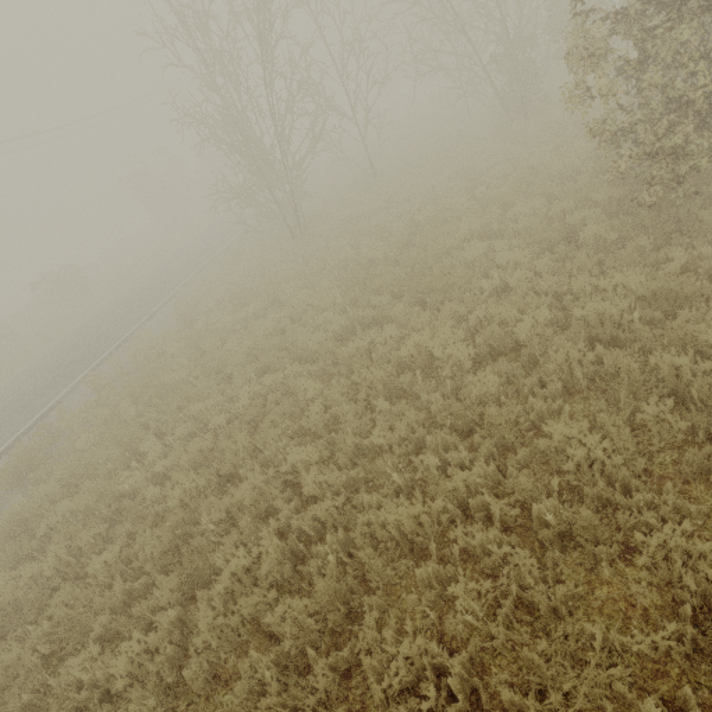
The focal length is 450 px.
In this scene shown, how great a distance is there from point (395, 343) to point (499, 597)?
4.75m

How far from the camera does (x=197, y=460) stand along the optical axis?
754cm

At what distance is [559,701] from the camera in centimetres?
321

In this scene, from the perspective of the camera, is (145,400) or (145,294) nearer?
(145,400)

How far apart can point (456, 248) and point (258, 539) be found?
7.97 meters

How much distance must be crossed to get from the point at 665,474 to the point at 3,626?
920cm

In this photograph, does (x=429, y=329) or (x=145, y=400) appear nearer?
(x=429, y=329)

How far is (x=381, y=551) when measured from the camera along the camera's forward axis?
4.77 metres

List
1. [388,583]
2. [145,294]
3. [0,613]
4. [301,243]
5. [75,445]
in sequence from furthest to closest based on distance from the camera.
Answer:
[145,294]
[301,243]
[75,445]
[0,613]
[388,583]

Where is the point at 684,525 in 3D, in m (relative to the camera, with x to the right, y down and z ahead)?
(2.59, 1.33, 3.65)

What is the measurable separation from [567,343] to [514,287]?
2119 millimetres

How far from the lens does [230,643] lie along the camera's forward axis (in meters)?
4.93

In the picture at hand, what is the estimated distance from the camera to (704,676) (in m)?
3.31

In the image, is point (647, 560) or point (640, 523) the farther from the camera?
point (640, 523)

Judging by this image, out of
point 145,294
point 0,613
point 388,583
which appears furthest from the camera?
point 145,294

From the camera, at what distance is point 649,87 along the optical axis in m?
7.31

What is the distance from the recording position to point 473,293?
28.6 ft

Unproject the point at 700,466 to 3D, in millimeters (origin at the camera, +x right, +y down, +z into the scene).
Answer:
(3269, 1040, 4398)

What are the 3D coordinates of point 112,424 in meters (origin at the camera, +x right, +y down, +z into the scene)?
(-5.75, 1.59, 10.31)

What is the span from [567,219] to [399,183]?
10816 millimetres

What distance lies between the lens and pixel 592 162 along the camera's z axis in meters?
11.1
